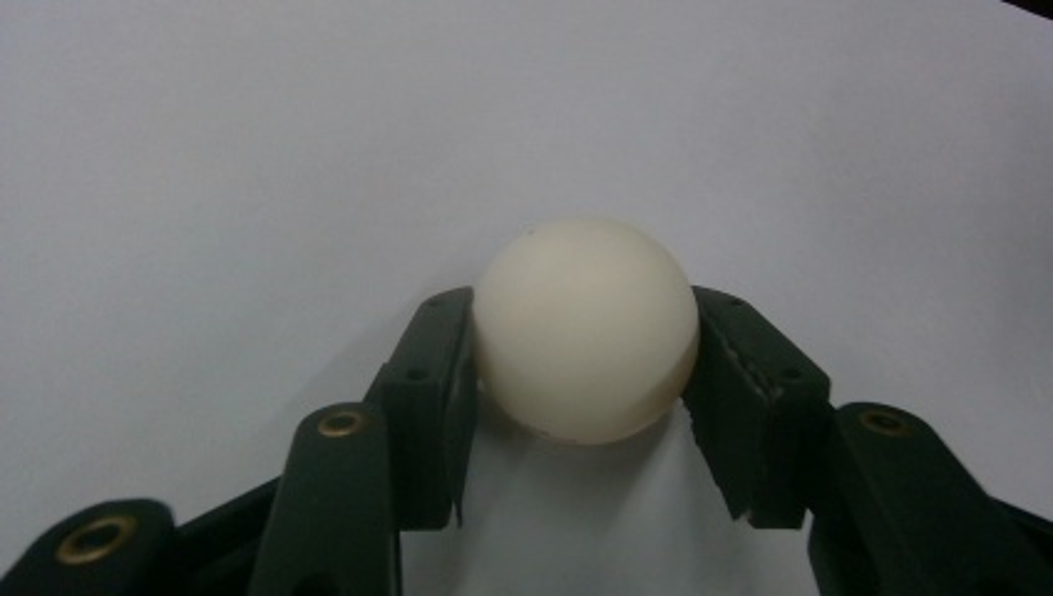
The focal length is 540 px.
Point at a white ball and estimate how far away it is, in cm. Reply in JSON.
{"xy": [582, 306], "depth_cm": 6.9}
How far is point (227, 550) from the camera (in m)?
0.063
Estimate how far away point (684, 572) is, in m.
0.098
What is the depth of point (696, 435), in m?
0.108
